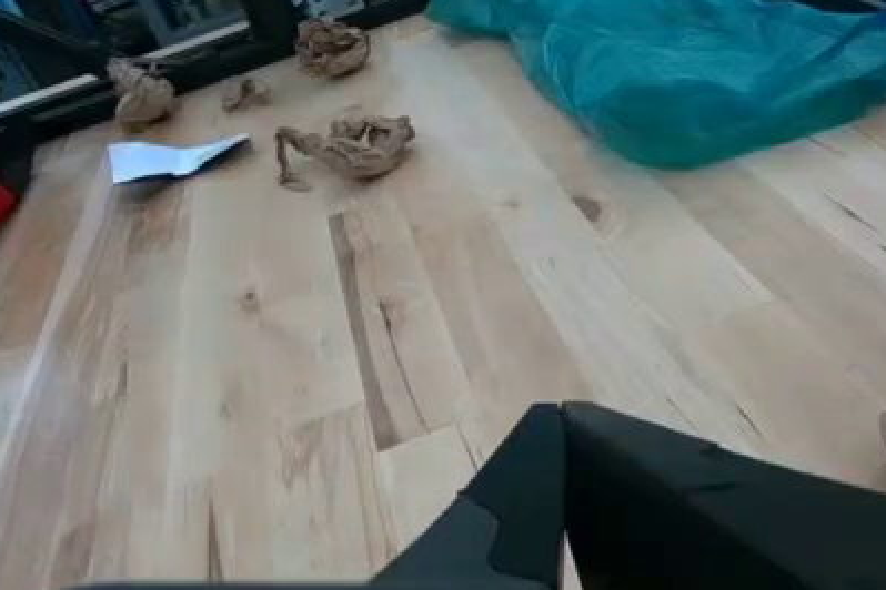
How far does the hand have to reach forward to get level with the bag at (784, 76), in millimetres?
Looks like 329 millimetres.

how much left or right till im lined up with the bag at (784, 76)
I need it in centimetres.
My estimate is 15.6 centimetres to the right.

